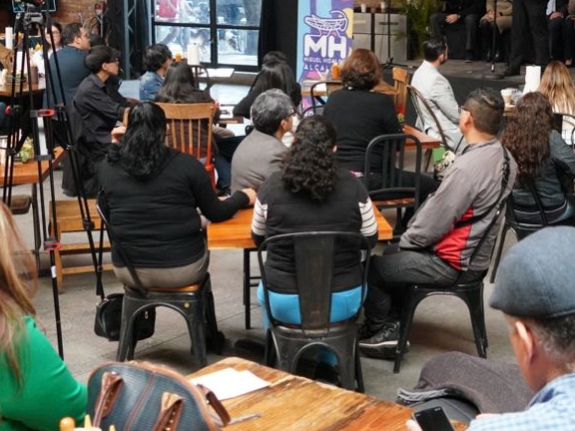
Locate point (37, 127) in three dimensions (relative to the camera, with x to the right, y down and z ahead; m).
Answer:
(-1.33, -0.49, 5.63)

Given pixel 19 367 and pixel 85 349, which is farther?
pixel 85 349

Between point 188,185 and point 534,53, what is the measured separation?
692cm

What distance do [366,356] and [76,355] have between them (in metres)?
1.40

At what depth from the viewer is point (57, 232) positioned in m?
5.42

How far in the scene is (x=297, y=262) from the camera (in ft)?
12.5

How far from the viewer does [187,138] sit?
629cm

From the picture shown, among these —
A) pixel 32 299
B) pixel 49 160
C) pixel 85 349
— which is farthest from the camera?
pixel 49 160

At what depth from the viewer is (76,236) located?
23.2 feet

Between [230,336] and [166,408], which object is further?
[230,336]

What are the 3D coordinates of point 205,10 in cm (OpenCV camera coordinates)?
(-116, -297, 1452)

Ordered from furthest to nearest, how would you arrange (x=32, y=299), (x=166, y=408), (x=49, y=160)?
(x=49, y=160) > (x=32, y=299) > (x=166, y=408)

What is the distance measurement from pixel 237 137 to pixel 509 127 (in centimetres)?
266

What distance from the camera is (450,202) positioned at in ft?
13.9

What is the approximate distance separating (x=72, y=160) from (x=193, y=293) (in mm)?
1330

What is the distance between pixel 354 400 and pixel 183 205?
2.07 metres

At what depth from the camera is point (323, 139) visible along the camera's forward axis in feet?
12.4

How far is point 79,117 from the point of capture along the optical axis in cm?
651

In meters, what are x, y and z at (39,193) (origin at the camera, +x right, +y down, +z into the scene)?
(-1.27, -0.13, 5.47)

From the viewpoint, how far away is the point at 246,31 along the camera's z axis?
563 inches

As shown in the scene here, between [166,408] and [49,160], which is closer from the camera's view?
[166,408]

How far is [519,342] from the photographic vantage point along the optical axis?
1549 millimetres

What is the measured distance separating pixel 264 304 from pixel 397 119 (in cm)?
201
